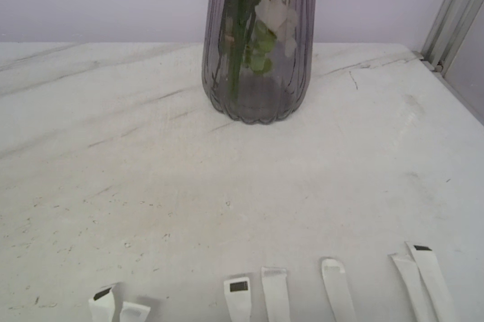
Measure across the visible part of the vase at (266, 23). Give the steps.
True size ~ 9.1 cm
Endpoints: (206, 20), (313, 26)
Apparent size = sqrt((313 - 206)**2 + (26 - 20)**2) = 107 px
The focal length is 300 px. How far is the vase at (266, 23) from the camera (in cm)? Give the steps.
Depth = focal length * true size / apparent size = 300 * 9.1 / 107 = 25.5 cm
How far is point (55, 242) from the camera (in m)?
0.195
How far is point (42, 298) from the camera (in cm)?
17.2
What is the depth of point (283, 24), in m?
0.227
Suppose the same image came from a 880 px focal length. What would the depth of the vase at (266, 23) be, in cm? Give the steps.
Depth = focal length * true size / apparent size = 880 * 9.1 / 107 = 74.8 cm
